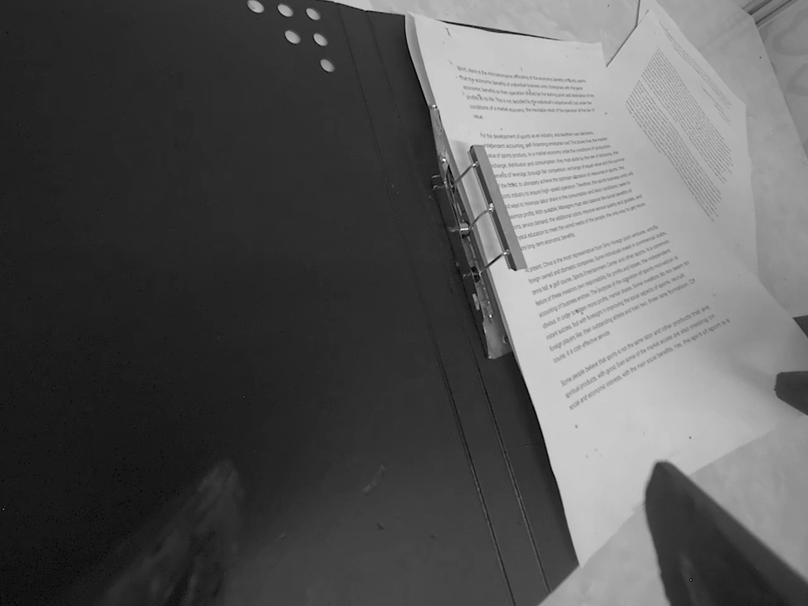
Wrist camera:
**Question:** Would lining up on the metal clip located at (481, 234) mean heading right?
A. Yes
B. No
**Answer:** A. Yes

